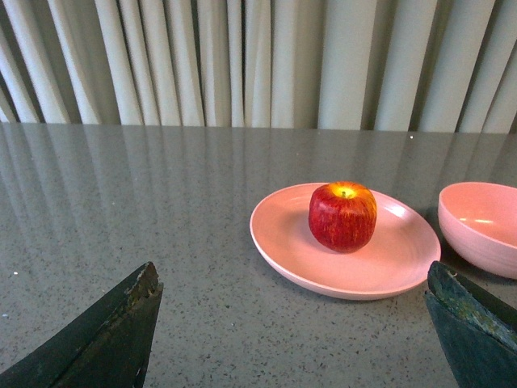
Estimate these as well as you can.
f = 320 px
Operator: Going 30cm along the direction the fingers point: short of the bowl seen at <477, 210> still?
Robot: Nope
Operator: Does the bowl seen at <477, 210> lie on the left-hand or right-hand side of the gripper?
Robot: Right
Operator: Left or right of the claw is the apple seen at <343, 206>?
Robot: Right
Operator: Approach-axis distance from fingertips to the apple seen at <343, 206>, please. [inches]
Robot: 7.2in
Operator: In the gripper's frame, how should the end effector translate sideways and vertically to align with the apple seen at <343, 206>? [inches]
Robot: Right 2.8in / down 3.5in
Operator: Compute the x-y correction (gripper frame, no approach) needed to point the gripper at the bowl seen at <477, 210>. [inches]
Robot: Right 9.8in / down 5.2in
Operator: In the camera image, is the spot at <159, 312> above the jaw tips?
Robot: Nope
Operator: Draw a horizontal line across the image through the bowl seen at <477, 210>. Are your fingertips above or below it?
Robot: Below
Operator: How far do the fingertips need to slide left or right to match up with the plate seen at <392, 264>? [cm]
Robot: Right 12.6cm
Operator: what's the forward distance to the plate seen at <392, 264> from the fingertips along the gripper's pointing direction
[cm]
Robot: 16.9cm
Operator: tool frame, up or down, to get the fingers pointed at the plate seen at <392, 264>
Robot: Down
